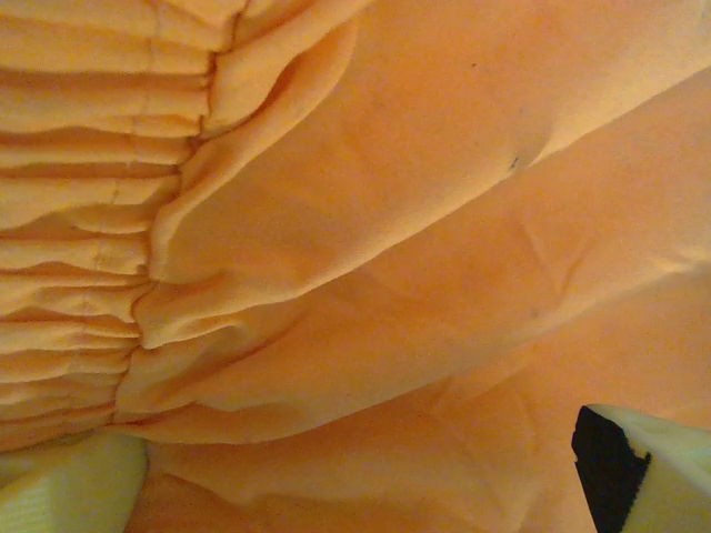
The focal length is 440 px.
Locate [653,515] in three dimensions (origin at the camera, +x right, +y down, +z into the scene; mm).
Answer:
(49, 40, 70)

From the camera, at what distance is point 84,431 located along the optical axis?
8.3cm

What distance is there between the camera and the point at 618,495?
7.9 cm

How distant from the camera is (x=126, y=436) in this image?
8.9 centimetres

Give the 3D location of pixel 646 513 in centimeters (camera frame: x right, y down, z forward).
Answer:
(4.9, 4.1, 7.2)

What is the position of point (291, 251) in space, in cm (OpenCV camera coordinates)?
(-1.2, -0.3, 8.8)

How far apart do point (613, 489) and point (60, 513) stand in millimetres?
96

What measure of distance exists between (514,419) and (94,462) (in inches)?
4.22

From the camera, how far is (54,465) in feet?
0.230

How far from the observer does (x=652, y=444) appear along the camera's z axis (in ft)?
0.234

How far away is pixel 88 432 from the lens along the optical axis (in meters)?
0.083

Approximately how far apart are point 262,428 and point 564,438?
0.295ft

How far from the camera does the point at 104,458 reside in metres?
0.082

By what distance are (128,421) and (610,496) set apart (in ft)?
0.317

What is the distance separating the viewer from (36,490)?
6.6 centimetres

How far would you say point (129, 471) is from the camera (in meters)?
0.089
